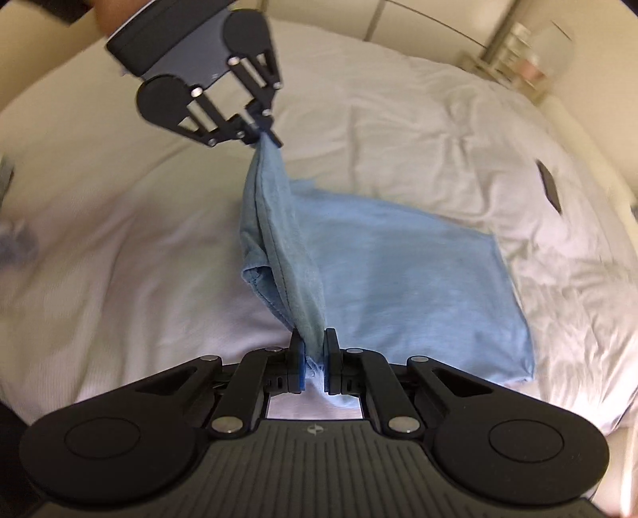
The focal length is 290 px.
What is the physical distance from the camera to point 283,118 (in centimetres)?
49.1

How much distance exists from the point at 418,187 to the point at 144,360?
1.580 ft

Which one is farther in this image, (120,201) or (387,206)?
(387,206)

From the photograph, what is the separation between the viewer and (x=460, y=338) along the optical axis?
0.330 metres

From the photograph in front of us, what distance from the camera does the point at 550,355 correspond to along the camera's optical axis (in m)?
0.360

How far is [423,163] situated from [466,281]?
28.0 cm

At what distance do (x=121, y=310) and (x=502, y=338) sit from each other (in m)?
0.464

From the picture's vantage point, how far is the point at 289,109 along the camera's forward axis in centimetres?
51.4

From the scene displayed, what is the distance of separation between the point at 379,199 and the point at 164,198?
0.304 meters

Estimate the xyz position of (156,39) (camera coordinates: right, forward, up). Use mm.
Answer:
(-84, 106, 125)

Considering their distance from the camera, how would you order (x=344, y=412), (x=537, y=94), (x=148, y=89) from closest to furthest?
1. (x=148, y=89)
2. (x=344, y=412)
3. (x=537, y=94)

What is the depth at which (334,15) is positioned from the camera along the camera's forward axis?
139.2cm

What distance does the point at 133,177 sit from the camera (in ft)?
1.121

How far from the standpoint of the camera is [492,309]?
36.4 centimetres

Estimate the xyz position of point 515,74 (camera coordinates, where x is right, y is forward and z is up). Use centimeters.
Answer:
(124.5, 122.4, 122.9)

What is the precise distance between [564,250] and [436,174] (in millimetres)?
391

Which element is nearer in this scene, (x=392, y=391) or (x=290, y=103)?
(x=392, y=391)

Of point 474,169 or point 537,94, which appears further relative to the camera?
point 537,94

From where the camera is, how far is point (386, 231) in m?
0.399

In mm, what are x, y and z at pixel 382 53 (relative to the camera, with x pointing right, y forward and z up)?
(268, 910, 849)

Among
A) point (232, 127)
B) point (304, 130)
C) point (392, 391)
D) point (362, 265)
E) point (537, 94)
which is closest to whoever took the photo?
point (392, 391)

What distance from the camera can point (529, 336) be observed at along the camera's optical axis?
1.194ft

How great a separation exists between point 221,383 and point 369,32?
85.13 inches
